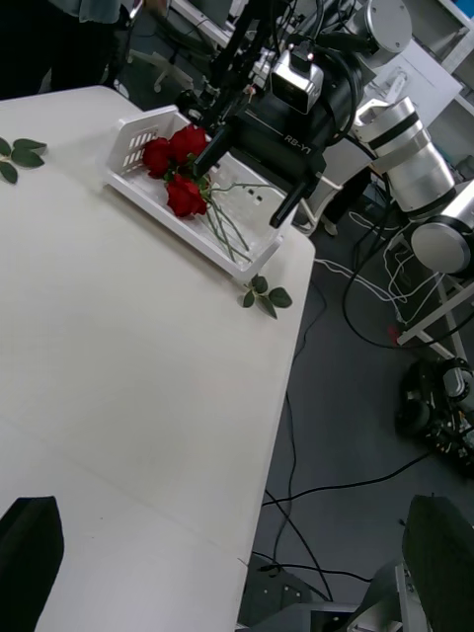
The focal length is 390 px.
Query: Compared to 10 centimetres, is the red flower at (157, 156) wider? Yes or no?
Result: No
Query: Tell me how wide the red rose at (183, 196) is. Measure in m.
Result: 0.063 metres
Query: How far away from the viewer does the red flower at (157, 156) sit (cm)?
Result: 80.4 centimetres
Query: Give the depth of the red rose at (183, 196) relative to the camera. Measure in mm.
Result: 762 millimetres
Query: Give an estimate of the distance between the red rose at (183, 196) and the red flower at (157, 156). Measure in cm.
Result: 12.1 centimetres
